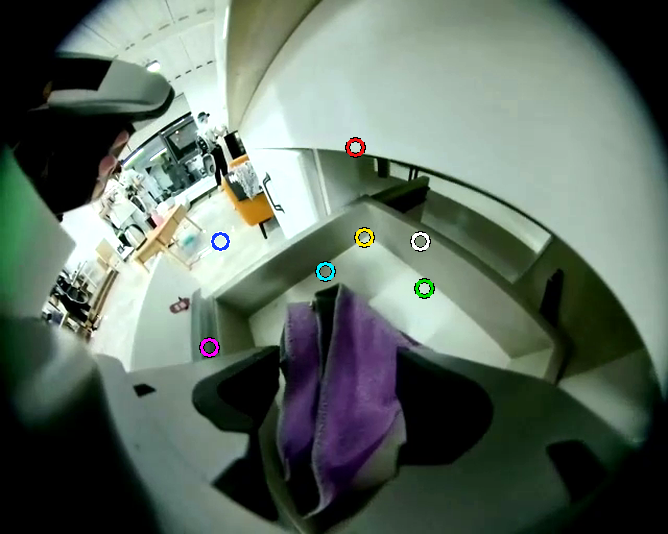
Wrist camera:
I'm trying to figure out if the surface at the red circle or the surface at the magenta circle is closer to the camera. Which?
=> The surface at the red circle
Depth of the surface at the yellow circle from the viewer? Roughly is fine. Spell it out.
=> Twenty-two centimetres
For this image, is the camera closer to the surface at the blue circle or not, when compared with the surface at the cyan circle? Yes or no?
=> No
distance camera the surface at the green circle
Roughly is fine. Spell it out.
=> Sixteen centimetres
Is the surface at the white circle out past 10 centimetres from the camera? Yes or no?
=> Yes
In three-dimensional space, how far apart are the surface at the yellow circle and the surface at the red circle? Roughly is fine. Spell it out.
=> Fifteen centimetres
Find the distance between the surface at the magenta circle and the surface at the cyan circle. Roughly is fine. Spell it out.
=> Fifteen centimetres
